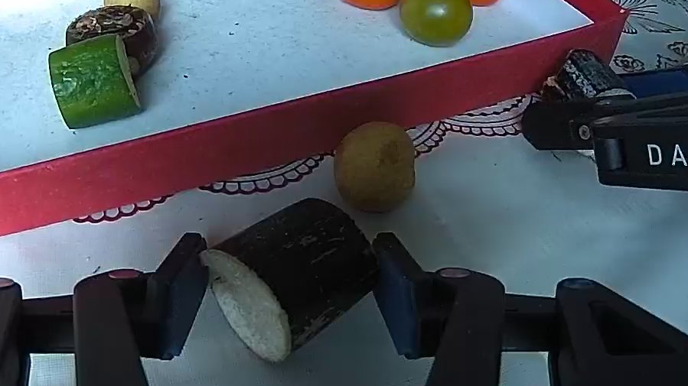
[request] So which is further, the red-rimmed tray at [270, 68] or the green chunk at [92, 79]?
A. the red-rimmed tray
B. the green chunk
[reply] A.
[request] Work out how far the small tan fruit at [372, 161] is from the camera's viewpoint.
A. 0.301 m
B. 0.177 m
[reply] B.
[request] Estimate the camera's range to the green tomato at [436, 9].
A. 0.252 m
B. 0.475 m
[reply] A.
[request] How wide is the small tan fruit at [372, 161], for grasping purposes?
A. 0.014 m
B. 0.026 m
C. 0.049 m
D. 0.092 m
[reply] B.
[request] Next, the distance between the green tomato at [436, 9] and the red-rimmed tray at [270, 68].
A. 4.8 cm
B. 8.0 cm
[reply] B.
